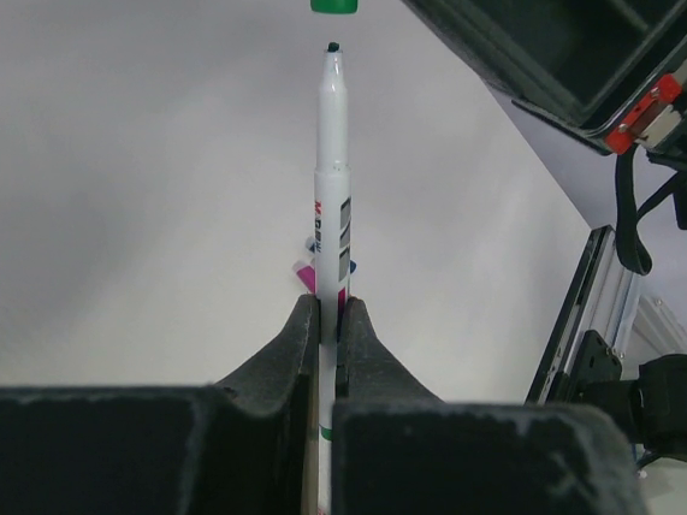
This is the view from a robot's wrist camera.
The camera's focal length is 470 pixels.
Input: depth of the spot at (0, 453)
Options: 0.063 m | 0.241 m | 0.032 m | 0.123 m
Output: 0.032 m
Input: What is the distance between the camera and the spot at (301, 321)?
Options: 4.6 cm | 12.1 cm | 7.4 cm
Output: 12.1 cm
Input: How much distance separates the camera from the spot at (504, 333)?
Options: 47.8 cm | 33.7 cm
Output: 47.8 cm
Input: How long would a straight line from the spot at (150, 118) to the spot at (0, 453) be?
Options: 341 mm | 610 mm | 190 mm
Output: 341 mm
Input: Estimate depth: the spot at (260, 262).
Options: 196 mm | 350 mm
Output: 350 mm
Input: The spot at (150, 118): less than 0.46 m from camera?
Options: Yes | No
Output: Yes
